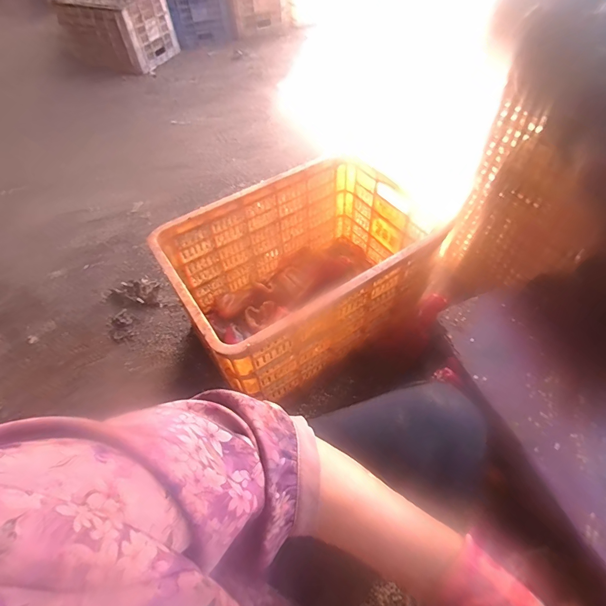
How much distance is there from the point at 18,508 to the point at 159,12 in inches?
91.13

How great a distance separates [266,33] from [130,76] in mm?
828

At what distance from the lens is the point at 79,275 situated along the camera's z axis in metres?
1.066

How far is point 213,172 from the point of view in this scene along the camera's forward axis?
1335mm

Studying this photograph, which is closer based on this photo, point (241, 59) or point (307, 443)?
point (307, 443)

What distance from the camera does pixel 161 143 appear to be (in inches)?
57.54

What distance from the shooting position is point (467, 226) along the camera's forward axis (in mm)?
942

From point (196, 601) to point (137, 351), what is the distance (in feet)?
2.739

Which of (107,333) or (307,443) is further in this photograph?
(107,333)

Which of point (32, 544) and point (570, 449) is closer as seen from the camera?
point (32, 544)

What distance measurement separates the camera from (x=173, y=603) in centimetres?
16.8

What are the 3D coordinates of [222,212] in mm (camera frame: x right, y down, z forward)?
(-174, -194, 802)

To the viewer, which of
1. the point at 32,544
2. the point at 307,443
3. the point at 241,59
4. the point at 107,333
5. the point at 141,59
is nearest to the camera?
the point at 32,544

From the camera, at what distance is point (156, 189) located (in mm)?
1282

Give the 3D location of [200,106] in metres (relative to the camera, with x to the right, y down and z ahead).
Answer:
(-0.452, -0.870, 1.651)

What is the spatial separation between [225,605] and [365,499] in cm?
15.1

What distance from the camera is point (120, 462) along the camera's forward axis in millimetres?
198

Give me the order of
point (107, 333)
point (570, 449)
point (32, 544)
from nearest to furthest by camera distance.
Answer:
point (32, 544) → point (570, 449) → point (107, 333)

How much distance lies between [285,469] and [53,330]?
3.013 ft

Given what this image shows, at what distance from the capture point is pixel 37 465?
0.165 metres

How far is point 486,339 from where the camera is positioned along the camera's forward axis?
1.640 feet

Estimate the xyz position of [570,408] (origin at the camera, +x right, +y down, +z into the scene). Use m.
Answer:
(0.314, 0.124, 0.439)

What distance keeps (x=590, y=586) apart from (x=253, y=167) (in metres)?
1.369
